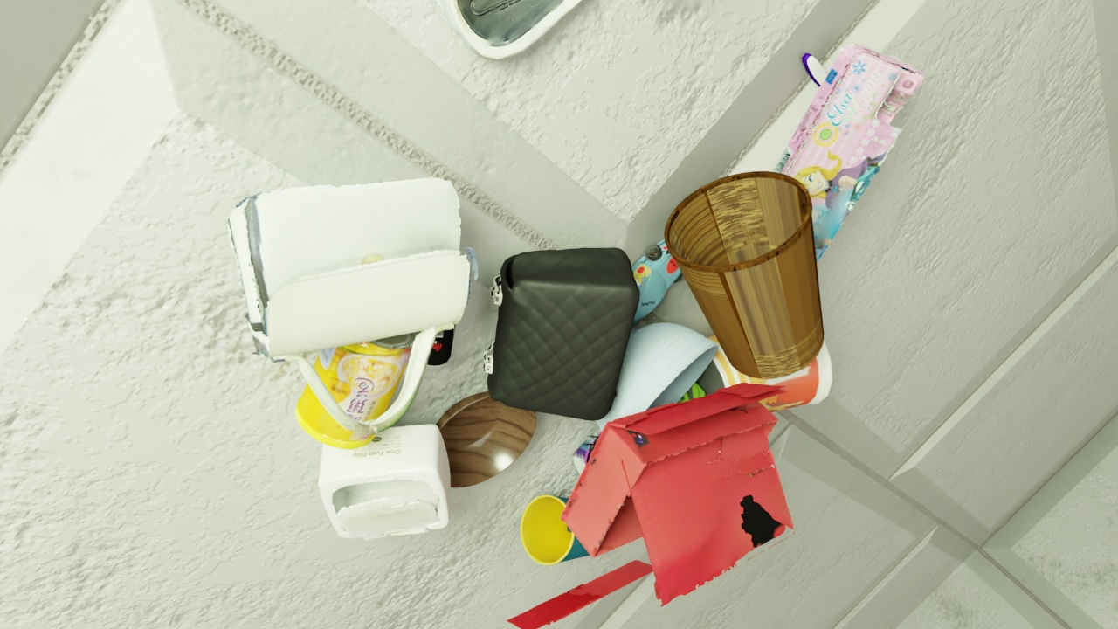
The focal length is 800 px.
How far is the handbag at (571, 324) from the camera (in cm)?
72.5
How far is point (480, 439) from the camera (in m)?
0.765
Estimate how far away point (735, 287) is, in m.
0.703
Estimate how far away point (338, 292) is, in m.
0.513
